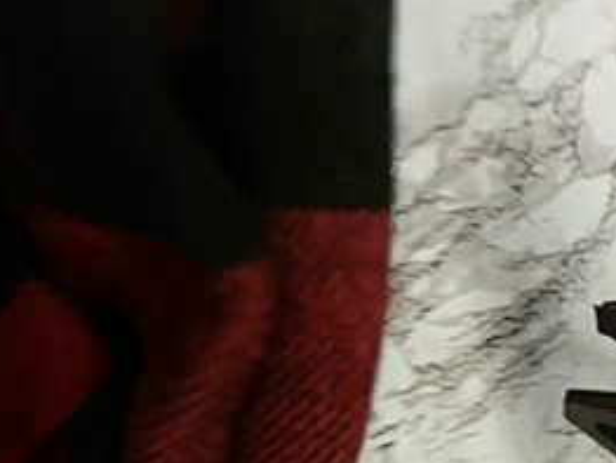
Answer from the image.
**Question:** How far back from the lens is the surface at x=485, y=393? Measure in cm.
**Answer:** 33.9 cm

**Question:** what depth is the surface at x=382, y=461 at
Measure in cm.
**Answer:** 31.9 cm

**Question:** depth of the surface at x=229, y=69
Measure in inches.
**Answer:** 3.1 in

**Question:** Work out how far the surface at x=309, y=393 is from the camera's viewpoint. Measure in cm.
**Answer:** 8.1 cm

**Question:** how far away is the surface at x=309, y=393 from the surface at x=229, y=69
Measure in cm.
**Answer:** 3.4 cm

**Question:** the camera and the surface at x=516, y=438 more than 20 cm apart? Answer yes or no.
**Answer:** yes

